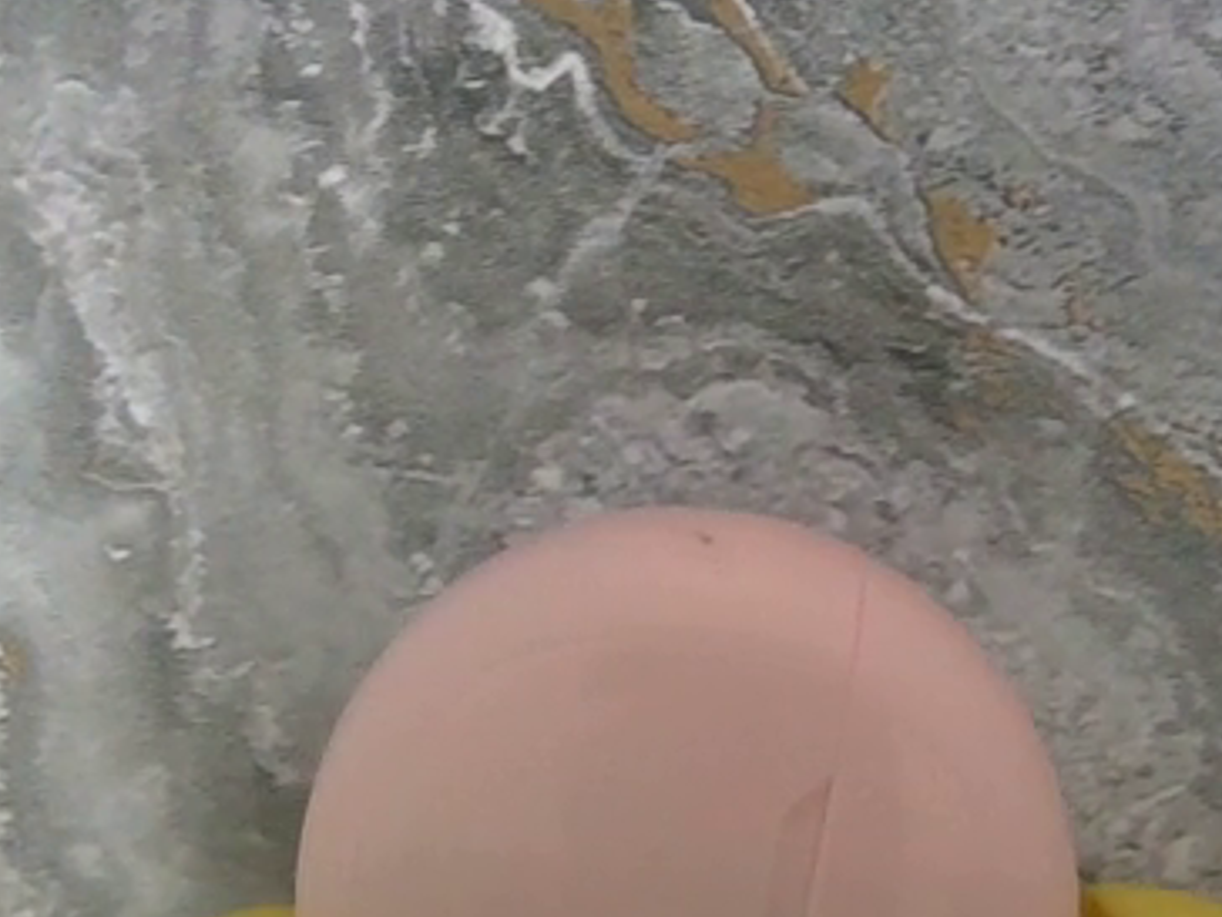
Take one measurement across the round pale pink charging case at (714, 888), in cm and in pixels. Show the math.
Physical span: about 4.7 cm
Opposite edges: (297, 888), (1075, 888)
Span in the image = 1075 - 297 = 778 px
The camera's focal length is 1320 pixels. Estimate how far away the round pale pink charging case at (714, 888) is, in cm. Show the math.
Distance = focal length * physical span / span in the image = 1320 * 4.7 / 778 = 8.0 cm
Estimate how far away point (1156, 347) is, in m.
0.096
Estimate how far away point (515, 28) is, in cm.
9.9
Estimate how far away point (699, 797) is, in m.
0.075
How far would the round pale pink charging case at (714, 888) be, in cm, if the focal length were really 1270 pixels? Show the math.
Distance = focal length * physical span / span in the image = 1270 * 4.7 / 778 = 7.7 cm
